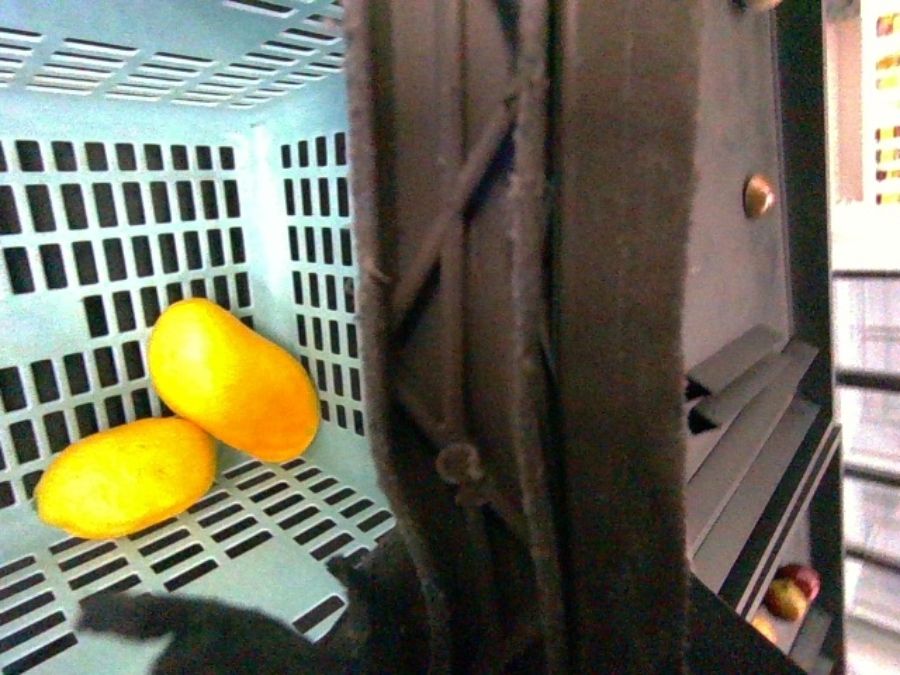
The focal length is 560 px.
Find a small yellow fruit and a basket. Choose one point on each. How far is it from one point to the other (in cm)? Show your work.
Small yellow fruit: at (130, 477), depth ≈ 27.1 cm
Basket: at (173, 130), depth ≈ 29.5 cm
Difference across the image ≈ 17.8 cm
Depth difference = 29.5 − 27.1 = 2.4 cm
Straight-line distance = √(difference across the image² + depth difference²) = √(17.8² + 2.4²) = 18.0 cm
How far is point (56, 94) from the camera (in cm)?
24.6
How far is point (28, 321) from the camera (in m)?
0.267
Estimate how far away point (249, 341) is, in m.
0.310
